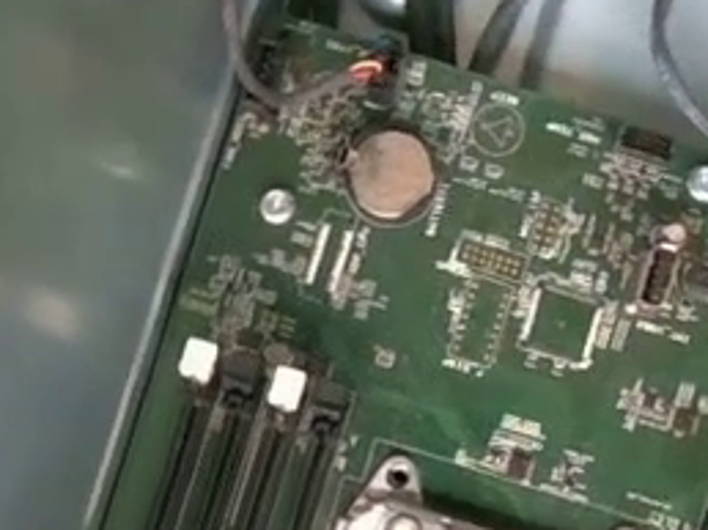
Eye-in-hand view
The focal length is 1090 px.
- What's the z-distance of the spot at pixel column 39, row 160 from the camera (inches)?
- Its depth is about 6.9 in.
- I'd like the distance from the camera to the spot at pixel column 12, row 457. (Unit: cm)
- I'd estimate 19.6 cm.
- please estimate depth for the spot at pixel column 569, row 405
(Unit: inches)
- It's roughly 9.9 in from the lens.
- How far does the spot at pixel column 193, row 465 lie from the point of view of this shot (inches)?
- The camera is 10.0 in from the spot at pixel column 193, row 465.
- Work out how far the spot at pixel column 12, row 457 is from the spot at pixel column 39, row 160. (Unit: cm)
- They're about 5.5 cm apart.
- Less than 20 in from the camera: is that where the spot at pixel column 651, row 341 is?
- yes
